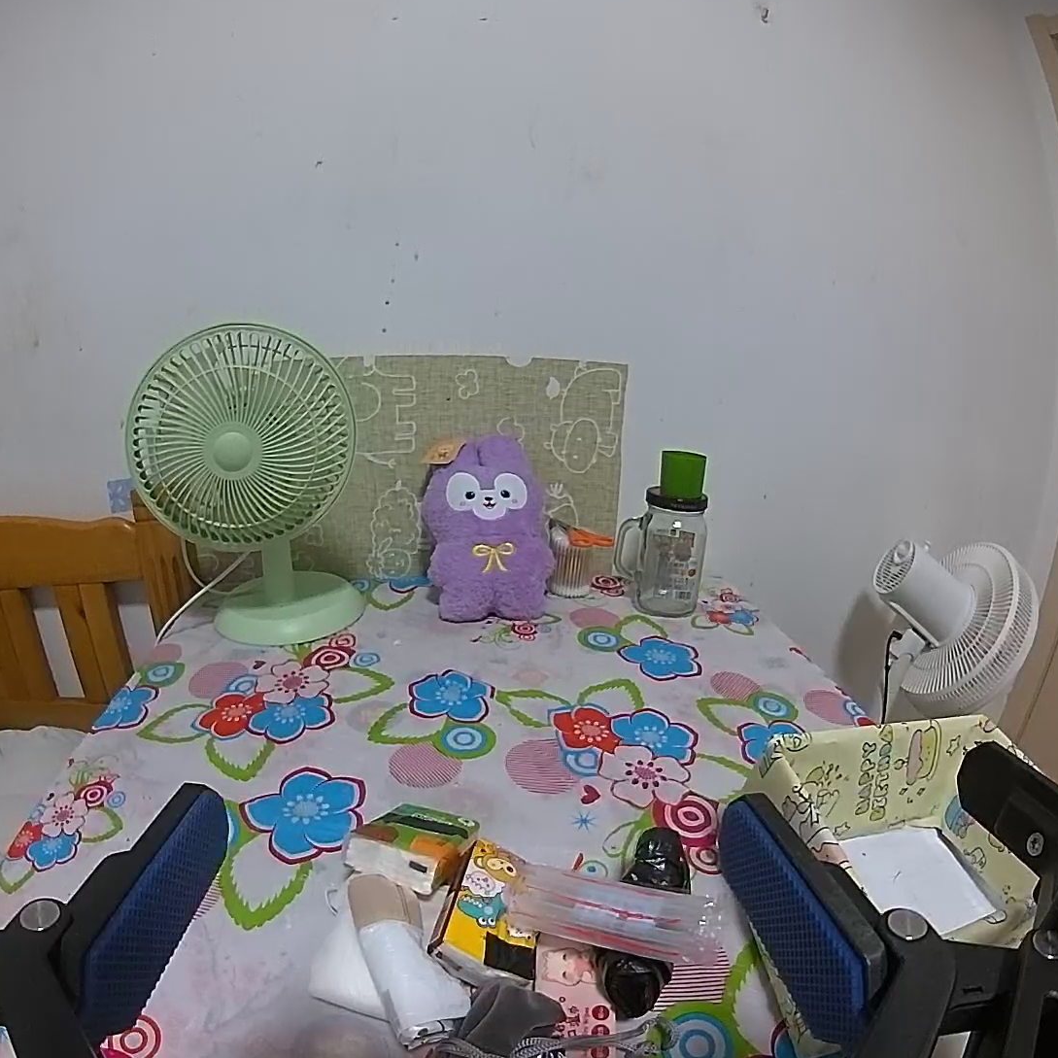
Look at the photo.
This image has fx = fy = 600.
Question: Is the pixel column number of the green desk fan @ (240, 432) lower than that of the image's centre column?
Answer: yes

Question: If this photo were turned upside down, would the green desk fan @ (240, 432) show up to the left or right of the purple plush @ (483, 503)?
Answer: right

